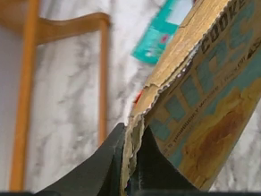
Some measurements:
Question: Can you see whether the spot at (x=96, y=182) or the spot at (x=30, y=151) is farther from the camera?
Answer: The spot at (x=30, y=151) sits farther back.

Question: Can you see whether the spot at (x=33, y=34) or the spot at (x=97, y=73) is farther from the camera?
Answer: The spot at (x=97, y=73) sits farther back.

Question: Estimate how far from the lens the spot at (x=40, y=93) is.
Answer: Close to 66.5 cm.

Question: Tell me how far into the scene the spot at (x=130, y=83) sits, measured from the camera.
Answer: Maybe 58.7 cm.

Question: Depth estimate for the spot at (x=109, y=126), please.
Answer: 58.1 cm, roughly.

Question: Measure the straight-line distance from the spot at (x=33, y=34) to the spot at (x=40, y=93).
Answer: The distance is about 19.4 cm.

